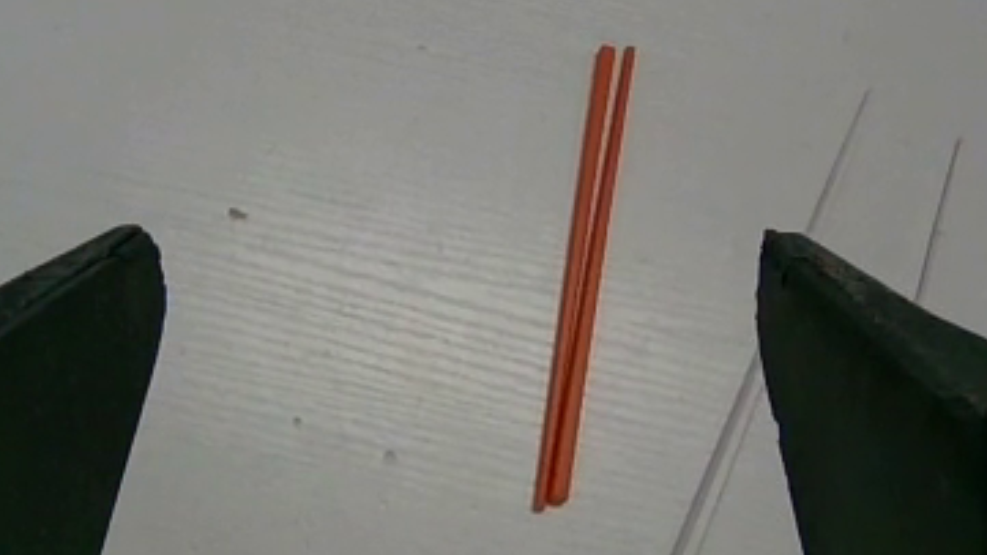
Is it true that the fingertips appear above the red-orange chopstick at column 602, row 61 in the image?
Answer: no
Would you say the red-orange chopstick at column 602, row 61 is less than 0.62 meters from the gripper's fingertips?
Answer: yes
